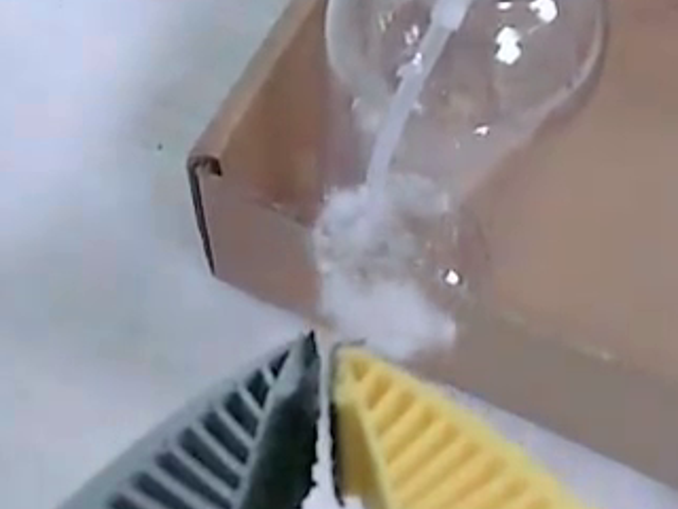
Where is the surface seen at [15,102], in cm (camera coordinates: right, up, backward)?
(-7.7, 3.6, -23.3)

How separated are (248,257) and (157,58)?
7.3 cm

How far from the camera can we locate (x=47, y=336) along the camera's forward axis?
20.9 centimetres

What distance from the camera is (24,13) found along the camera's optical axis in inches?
9.63

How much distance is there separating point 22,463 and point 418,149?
10.7 cm

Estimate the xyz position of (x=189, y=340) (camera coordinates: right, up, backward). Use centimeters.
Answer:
(-3.2, -1.8, -21.0)

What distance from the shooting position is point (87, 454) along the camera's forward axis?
0.20 m

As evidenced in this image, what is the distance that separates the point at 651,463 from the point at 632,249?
0.06m

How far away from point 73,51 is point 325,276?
0.10 m

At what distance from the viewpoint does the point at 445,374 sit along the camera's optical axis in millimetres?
199

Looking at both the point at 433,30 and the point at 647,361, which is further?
the point at 647,361

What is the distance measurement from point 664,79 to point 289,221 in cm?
12.9

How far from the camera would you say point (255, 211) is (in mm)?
174

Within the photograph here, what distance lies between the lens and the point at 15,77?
0.24 m

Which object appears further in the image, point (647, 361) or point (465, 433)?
point (647, 361)

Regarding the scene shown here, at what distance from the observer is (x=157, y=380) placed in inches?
8.10

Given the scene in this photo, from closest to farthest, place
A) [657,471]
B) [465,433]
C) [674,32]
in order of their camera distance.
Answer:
[465,433] < [657,471] < [674,32]

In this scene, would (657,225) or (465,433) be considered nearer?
(465,433)

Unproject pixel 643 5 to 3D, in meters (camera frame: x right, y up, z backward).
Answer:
(0.085, 0.069, -0.259)

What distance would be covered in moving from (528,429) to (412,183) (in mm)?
72

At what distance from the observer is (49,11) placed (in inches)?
9.65

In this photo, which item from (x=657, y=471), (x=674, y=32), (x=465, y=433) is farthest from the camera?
(x=674, y=32)

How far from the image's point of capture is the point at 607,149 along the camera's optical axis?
238mm
